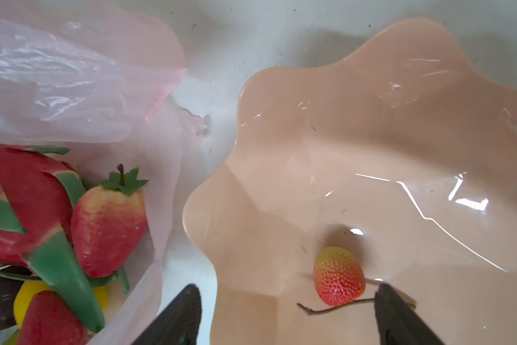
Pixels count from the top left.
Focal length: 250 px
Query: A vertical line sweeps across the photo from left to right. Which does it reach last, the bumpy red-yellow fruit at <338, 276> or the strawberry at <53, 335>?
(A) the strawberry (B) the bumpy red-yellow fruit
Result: (B) the bumpy red-yellow fruit
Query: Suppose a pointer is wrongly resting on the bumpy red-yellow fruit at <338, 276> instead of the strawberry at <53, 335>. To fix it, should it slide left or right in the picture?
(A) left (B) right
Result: (A) left
